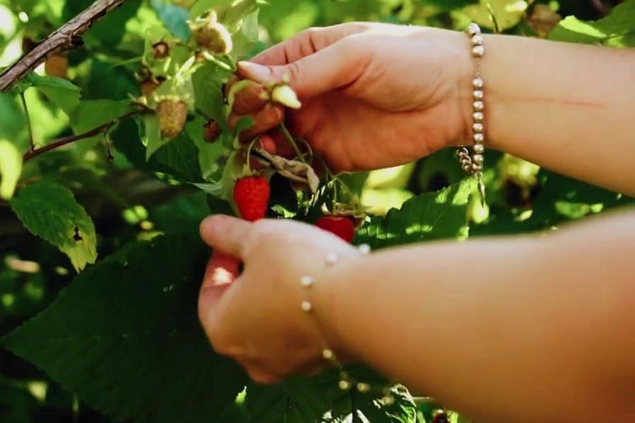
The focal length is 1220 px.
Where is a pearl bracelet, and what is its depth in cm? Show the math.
Position in the image: (477, 113)
Opposite edges: (475, 23), (481, 197)
Span in the image = sqrt((481 - 475)^2 + (197 - 23)^2) = 174 px
Actual span: about 8.0 cm
Depth = focal length * actual span / span in the image = 1220 * 8.0 / 174 = 56.1 cm
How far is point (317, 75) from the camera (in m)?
0.516
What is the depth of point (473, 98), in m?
0.557
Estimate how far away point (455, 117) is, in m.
0.560
